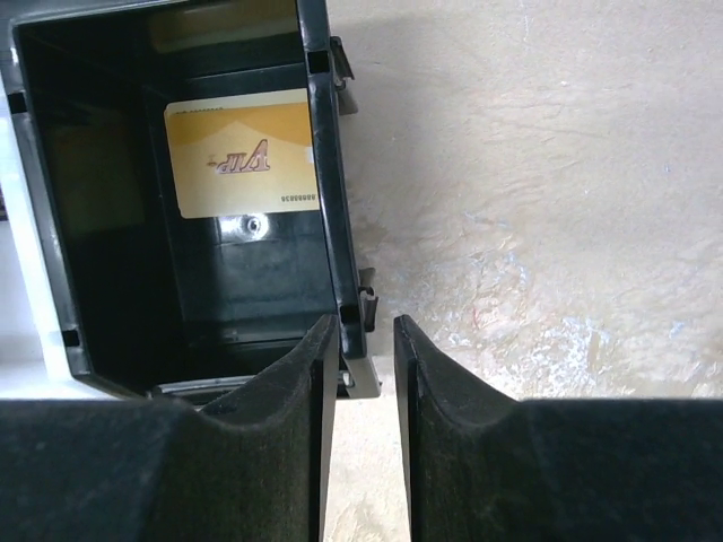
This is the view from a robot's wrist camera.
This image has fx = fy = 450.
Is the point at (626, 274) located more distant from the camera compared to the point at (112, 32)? yes
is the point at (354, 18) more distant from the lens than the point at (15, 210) yes
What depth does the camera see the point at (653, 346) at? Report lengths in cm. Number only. 23.8
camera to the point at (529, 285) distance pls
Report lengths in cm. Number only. 23.7
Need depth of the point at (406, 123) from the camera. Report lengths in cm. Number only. 22.7
